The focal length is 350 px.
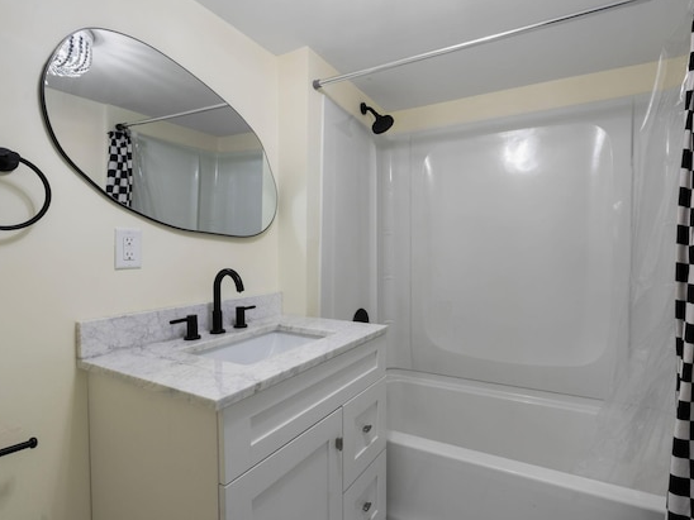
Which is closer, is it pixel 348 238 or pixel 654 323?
pixel 654 323

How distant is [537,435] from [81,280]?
2.20 m

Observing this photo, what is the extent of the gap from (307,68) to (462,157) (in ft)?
3.60

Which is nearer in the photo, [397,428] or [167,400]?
[167,400]

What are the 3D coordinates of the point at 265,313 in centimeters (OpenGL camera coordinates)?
(-38, -25, -167)

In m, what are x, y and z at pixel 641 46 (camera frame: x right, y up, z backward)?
(1.42, 1.03, -1.61)

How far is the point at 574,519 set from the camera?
3.68 feet

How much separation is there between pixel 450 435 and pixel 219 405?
1.76 meters

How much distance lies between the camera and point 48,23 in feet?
3.33

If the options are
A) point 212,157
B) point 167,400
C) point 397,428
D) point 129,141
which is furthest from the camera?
point 397,428

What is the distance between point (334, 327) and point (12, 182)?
1056 millimetres

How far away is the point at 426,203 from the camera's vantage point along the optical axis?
7.64 feet

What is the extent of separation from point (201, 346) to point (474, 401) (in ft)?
5.29

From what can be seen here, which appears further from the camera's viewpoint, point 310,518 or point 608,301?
point 608,301

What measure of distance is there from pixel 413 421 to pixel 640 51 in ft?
7.71

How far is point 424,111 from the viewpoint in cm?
236

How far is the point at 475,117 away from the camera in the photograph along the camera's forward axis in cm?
218

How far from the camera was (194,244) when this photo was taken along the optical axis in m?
1.39

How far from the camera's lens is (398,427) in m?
2.17

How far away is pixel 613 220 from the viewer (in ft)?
5.92

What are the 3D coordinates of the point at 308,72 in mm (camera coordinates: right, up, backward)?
(-182, 902, -1701)

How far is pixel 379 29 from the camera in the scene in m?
1.57

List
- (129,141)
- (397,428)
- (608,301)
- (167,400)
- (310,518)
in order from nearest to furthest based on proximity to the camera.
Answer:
(167,400) < (310,518) < (129,141) < (608,301) < (397,428)
